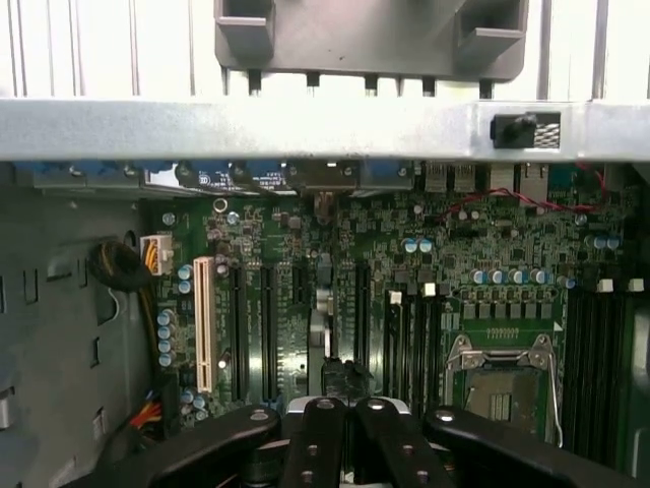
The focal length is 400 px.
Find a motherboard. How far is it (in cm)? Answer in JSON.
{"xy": [445, 287], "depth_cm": 24.9}
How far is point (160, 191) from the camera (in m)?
0.188
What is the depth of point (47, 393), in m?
0.169
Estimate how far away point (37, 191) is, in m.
0.162
